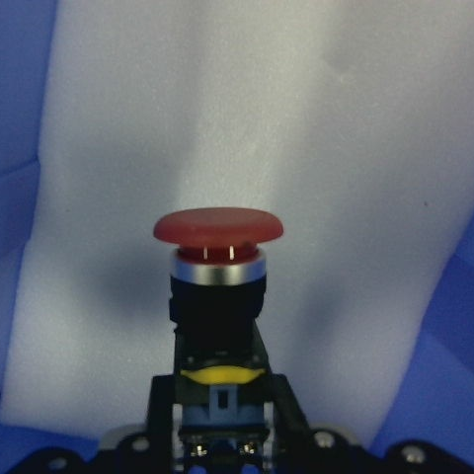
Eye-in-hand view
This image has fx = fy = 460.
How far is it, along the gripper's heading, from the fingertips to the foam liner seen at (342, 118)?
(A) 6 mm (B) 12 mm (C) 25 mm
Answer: C
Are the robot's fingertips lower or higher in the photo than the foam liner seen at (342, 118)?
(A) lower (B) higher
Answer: A
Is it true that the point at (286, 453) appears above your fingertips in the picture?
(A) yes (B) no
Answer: B
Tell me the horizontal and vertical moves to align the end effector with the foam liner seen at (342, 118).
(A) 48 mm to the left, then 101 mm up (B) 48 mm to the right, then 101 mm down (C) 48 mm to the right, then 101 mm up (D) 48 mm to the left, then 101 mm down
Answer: C
